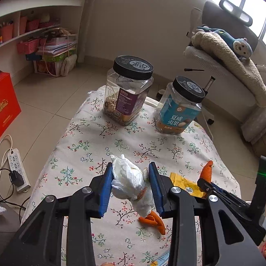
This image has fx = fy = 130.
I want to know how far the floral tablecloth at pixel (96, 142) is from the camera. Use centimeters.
Roughly 29.8 centimeters.
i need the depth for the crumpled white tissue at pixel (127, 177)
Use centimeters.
The depth is 10.1 centimeters.
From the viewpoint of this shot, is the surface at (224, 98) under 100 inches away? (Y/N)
Y
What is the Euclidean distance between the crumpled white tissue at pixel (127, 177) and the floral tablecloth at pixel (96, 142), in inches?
It comes to 8.4 inches.
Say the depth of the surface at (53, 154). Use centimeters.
The surface at (53, 154) sits about 24.9 centimeters away.
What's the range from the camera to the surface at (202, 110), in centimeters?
Approximately 85.2 centimeters.
